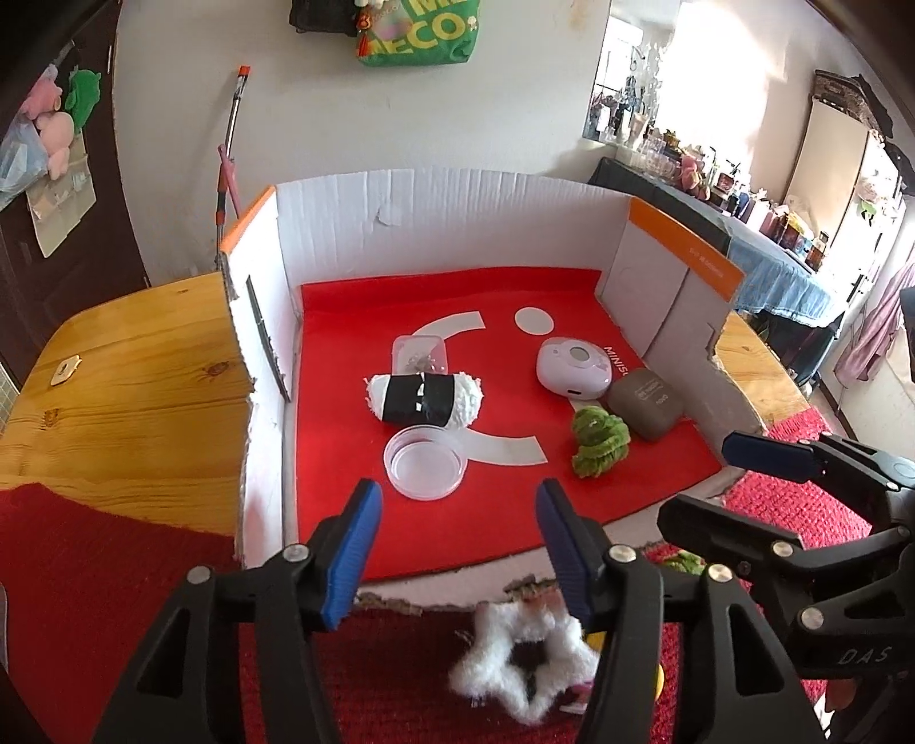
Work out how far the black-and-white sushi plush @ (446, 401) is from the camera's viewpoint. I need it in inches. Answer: 7.3 in or so.
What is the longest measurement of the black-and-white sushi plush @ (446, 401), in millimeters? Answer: That's around 61 mm.
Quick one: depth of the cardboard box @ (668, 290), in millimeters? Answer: 223 mm, roughly.
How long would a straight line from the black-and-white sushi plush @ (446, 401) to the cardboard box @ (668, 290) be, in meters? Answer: 0.189 m
